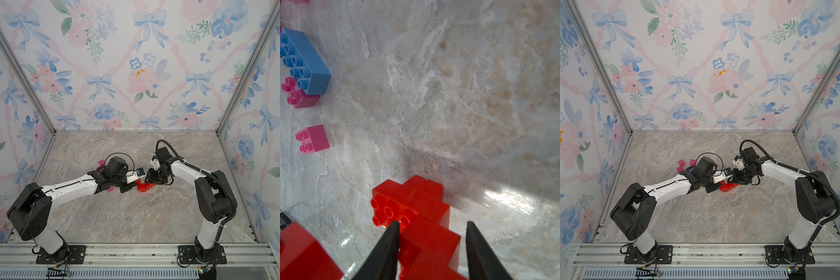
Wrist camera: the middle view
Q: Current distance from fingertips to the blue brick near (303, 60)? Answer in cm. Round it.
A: 20
